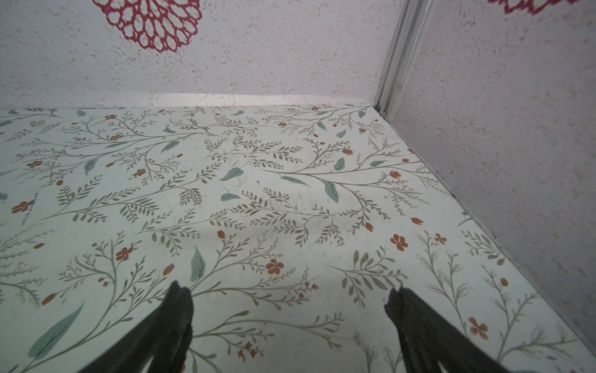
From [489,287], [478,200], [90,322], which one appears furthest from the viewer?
[478,200]

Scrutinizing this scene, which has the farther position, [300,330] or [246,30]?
[246,30]

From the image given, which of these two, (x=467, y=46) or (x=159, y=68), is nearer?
(x=467, y=46)

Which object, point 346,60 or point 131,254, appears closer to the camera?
point 131,254

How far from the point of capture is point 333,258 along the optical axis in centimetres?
19.7

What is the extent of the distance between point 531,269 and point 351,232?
0.731ft

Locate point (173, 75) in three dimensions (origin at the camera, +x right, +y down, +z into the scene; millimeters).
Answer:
(-246, -197, 417)

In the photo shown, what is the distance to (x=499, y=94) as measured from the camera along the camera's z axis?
270mm

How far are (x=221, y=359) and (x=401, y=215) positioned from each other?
0.694ft

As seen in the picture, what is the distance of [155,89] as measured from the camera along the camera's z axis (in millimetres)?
426

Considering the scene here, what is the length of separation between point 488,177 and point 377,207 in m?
0.179

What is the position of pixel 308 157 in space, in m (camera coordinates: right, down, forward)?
(0.018, -0.033, 0.307)

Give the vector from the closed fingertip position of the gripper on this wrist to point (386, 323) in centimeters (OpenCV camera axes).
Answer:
(7.1, 5.2, 6.6)

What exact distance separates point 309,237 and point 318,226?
0.017 metres

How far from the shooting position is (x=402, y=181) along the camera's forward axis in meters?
0.279

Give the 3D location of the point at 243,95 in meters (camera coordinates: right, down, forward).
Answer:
(-0.115, -0.177, 0.459)

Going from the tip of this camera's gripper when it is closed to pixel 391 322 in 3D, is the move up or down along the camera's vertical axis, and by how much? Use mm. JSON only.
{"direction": "down", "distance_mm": 52}

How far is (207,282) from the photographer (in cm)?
17.6

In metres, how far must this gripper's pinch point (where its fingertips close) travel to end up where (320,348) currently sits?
0.083

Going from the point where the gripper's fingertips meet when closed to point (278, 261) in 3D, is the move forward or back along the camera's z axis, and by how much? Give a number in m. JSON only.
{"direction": "forward", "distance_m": 0.098}

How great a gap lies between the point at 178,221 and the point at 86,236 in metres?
0.082

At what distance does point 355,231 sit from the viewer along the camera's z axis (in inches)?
8.65

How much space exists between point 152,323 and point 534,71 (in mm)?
392

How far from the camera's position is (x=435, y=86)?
370 millimetres

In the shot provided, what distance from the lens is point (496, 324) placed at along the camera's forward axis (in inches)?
6.44

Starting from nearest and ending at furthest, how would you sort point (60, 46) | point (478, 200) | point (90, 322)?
point (90, 322)
point (478, 200)
point (60, 46)

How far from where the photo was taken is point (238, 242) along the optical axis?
20.4 cm
